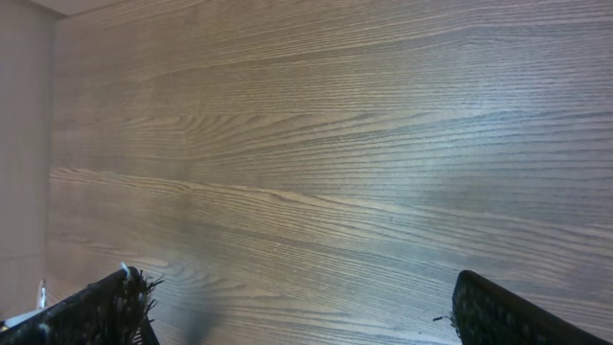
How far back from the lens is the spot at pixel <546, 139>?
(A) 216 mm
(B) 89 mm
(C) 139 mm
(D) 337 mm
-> D
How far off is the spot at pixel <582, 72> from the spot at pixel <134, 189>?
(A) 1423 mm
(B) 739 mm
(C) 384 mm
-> B
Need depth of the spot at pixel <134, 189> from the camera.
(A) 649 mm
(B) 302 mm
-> A
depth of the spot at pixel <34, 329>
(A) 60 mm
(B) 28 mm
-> A
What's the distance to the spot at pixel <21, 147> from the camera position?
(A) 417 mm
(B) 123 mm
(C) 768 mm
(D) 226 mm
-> C
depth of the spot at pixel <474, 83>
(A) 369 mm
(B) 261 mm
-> A
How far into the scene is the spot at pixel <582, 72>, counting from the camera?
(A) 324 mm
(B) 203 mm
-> A
